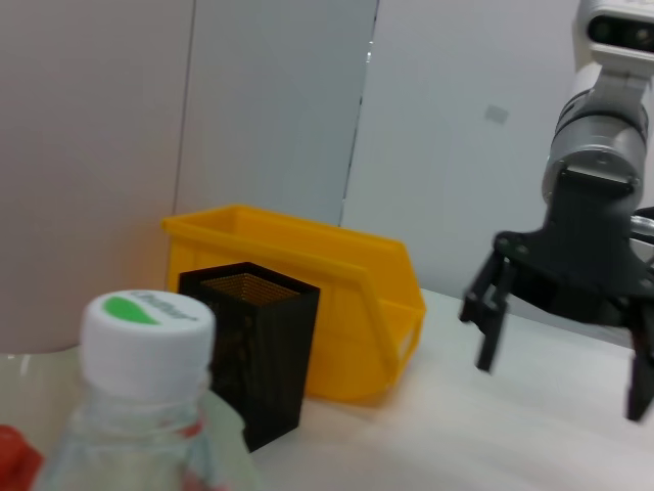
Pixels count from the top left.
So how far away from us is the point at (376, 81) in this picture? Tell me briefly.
In this image, the depth of the point at (376, 81) is roughly 94.1 centimetres.
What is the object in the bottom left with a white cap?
A clear bottle
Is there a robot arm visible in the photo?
Yes, there is.
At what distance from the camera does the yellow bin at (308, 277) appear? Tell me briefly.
The yellow bin at (308, 277) sits 49.3 centimetres from the camera.
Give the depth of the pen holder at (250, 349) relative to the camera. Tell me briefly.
The pen holder at (250, 349) appears at a camera distance of 39.5 centimetres.
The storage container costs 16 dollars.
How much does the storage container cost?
The storage container costs 16 dollars.
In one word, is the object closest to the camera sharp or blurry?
Blurry
